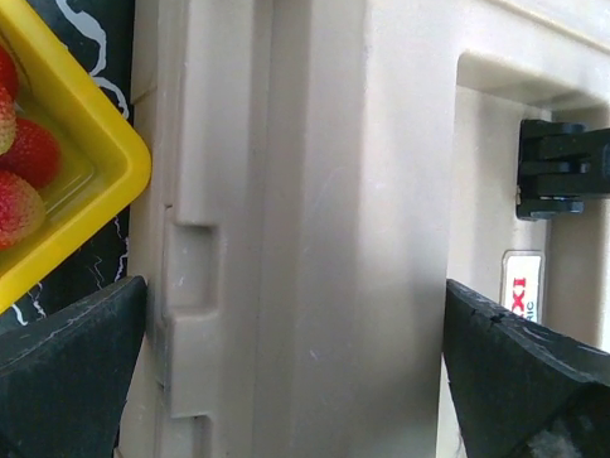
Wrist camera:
Operator: Is the surface at (74, 226) more remote from the camera than the surface at (460, 275)? (Y/N)
Robot: Y.
Operator: Is the surface at (86, 318) more remote from the camera than the surface at (110, 138)? (Y/N)
Robot: N.
Operator: Is the surface at (494, 324) more remote from the camera than the surface at (271, 28)? (Y/N)
Robot: N.
Operator: What's the depth to the surface at (323, 448)? Reply in plain English.
Robot: Looks like 11.3 centimetres.
Operator: how far between the surface at (494, 324) and the surface at (110, 138)
Reply in plain English.
Robot: Estimated: 18.7 centimetres.
Operator: In three-dimensional space, how far apart are the surface at (86, 318) and the surface at (460, 275)? Reply in plain English.
Robot: Looks like 11.1 centimetres.
Operator: I need the actual distance from the surface at (271, 28) to the surface at (323, 448), not the on-screen one. Reply in plain English.
Robot: 10.5 centimetres
